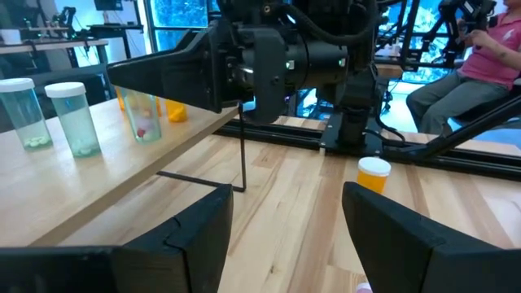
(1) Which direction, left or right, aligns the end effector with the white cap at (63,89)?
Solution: left
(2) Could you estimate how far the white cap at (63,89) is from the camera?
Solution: 0.210 meters
